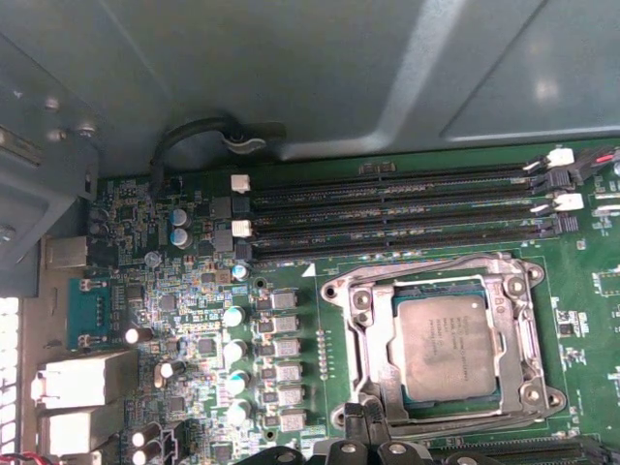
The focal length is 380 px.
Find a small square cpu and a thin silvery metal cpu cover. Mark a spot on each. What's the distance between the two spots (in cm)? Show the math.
Small square cpu: at (448, 347), depth ≈ 16.4 cm
Thin silvery metal cpu cover: at (455, 281), depth ≈ 17.3 cm
Offset across the image ≈ 2.8 cm
Depth offset = 17.3 - 16.4 = 0.9 cm
Straight-line distance = √(offset across the image² + depth offset²) = √(2.8² + 0.9²) = 2.9 cm
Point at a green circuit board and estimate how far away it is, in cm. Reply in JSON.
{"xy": [310, 329], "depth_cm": 17.4}
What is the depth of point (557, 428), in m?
0.167
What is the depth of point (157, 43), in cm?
10.1
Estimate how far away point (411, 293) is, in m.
0.172
